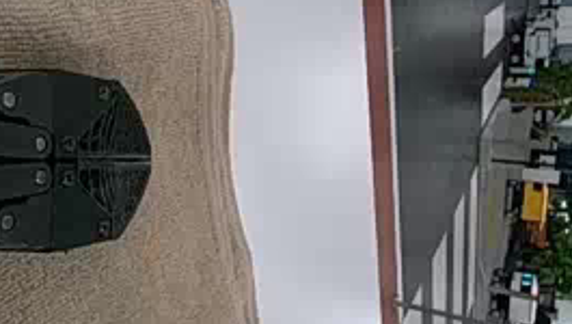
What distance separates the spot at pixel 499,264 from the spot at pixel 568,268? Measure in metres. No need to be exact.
around 1.9m
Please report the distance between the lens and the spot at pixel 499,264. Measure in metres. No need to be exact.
around 8.4m
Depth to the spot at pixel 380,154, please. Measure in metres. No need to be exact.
around 3.1m
